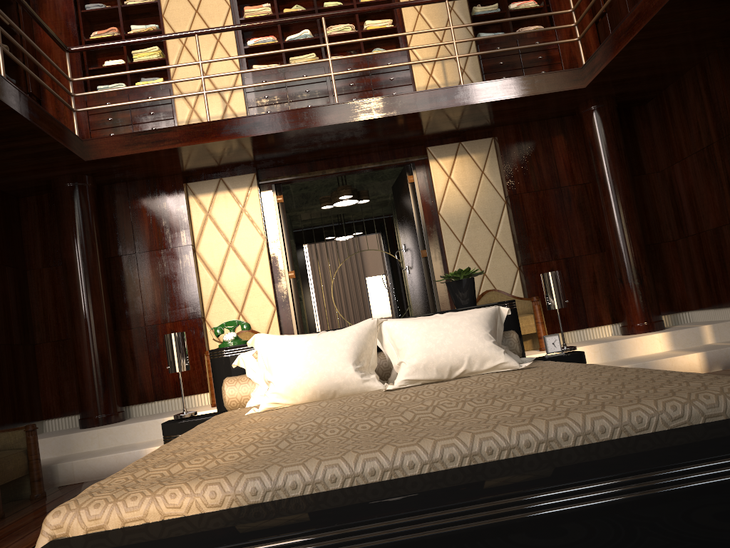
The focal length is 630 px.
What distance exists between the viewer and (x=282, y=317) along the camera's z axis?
17.8ft

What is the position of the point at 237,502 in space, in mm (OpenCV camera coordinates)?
(-231, 415, 1149)

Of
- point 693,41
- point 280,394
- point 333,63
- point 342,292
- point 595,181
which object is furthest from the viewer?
point 342,292

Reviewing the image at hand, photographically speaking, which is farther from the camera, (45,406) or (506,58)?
(506,58)

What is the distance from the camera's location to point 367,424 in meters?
1.47

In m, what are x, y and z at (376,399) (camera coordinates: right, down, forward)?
(0.03, 0.39, 1.95)

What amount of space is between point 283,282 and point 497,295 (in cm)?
182

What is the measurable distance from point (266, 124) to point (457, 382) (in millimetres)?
3175

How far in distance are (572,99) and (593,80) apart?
1.16 feet

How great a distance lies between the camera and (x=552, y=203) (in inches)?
213

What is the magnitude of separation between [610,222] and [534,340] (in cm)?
113

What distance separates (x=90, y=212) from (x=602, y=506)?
477 centimetres

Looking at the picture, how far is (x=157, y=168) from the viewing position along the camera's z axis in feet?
16.6

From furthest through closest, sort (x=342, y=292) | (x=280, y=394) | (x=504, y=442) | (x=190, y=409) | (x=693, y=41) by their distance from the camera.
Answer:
(x=342, y=292) > (x=190, y=409) > (x=693, y=41) > (x=280, y=394) > (x=504, y=442)

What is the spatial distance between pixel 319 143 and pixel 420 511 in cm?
445

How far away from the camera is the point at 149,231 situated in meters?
5.24

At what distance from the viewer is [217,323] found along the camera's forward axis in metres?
5.27

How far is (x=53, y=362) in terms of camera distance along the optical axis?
16.7ft

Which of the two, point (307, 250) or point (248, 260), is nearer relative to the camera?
point (248, 260)

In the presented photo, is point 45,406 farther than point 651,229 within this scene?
No

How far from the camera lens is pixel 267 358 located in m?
2.44

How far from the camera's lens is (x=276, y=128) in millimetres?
4711

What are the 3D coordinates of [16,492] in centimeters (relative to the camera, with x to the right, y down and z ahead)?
(-203, 127, 367)
